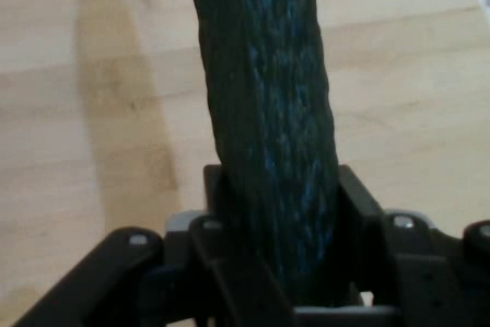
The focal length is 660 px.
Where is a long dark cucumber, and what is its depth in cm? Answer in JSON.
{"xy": [260, 41], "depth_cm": 15.1}
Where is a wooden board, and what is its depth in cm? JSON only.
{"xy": [8, 101], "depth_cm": 31.2}
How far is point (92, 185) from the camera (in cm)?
30.1
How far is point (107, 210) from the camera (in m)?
0.298
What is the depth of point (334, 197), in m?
0.155
